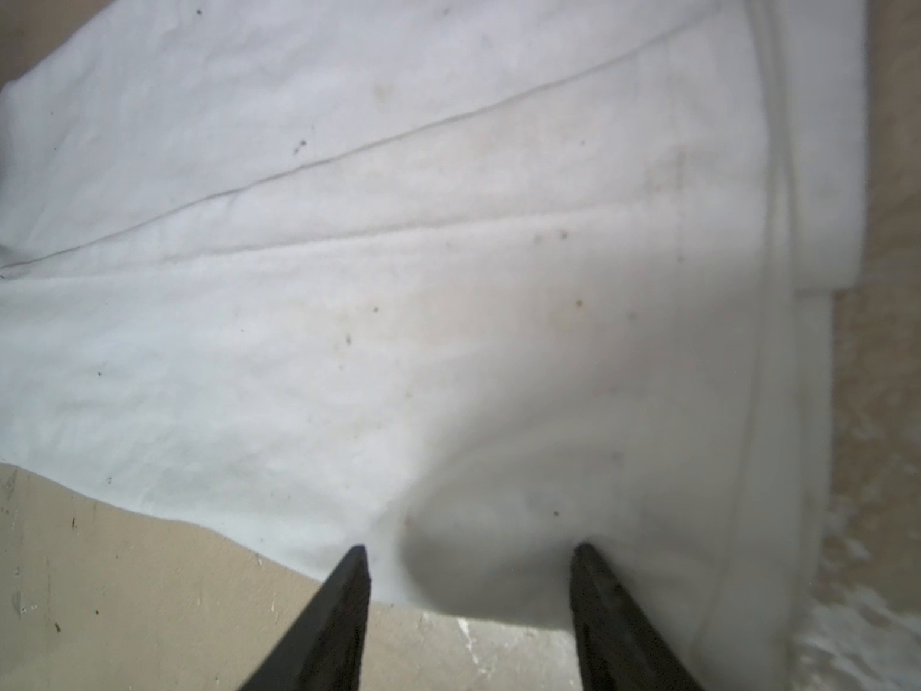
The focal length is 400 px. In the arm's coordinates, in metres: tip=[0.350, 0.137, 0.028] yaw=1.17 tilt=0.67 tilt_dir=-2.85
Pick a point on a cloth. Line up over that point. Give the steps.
Cloth: at (378, 272)
Going straight down, the gripper lands at: (491, 552)
Error right in the picture ≈ -0.034 m
Error up in the picture ≈ 0.073 m
Picture right, in the arm's axes = (cos(yaw), sin(yaw)) = (cos(1.17), sin(1.17)) = (0.390, 0.921)
Picture up, in the arm's axes = (-sin(yaw), cos(yaw)) = (-0.921, 0.390)
Move = error right × picture right + error up × picture up = -0.034 × (0.390, 0.921) + 0.073 × (-0.921, 0.390) = (-0.080, -0.003) m
New position = tip + move = (0.350, 0.137) + (-0.080, -0.003) = (0.270, 0.134) m
Length of the move = √((-0.080)² + (-0.003)²) = 0.080 m
Lined up before moving (within 0.02 m)? 0.080 ≥ 0.02, so no
